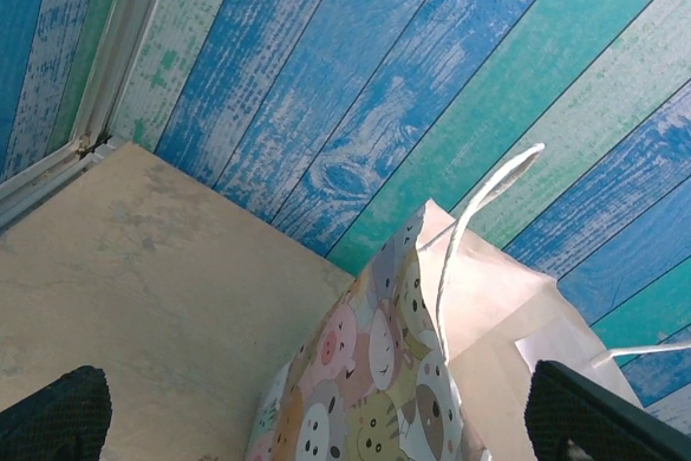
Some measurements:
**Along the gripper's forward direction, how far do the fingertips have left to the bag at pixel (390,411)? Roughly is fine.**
About 10 centimetres.

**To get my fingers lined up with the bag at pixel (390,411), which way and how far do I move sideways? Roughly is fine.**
Approximately 4 centimetres right.

